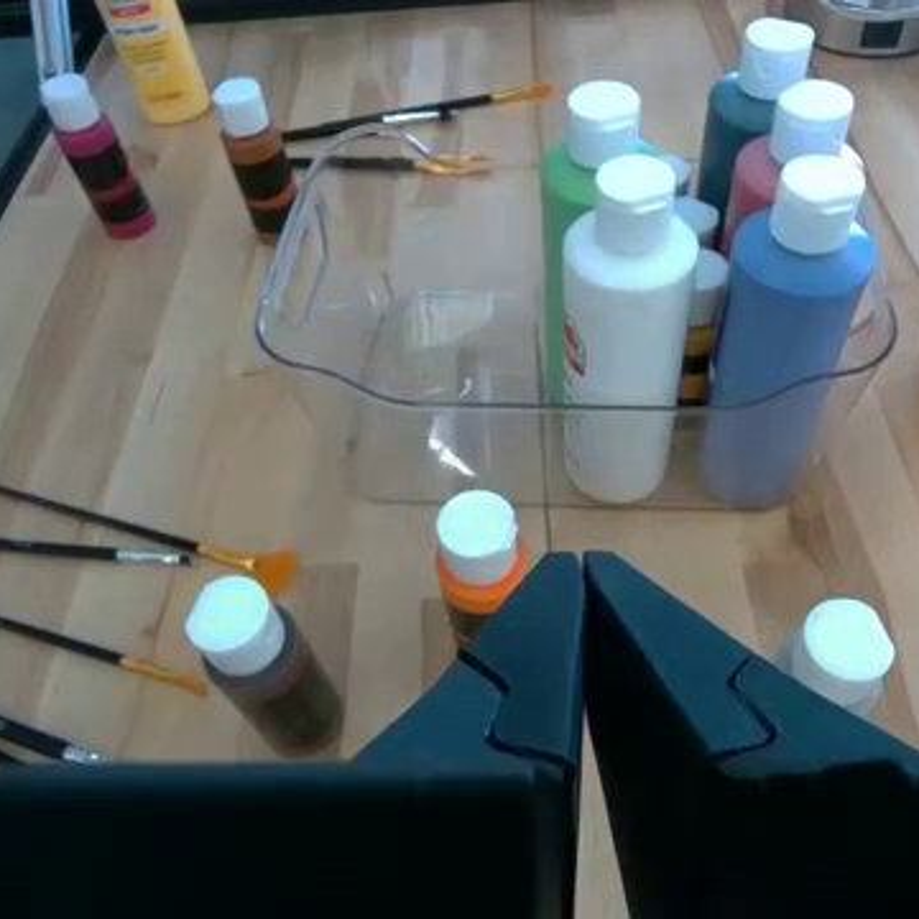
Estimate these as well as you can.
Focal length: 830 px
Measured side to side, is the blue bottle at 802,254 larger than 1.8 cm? Yes
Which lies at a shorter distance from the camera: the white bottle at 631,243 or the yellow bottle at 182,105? The white bottle
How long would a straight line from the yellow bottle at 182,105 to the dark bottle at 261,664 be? About 51 cm
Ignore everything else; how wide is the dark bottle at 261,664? About 3 cm
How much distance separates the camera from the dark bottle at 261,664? About 27 cm
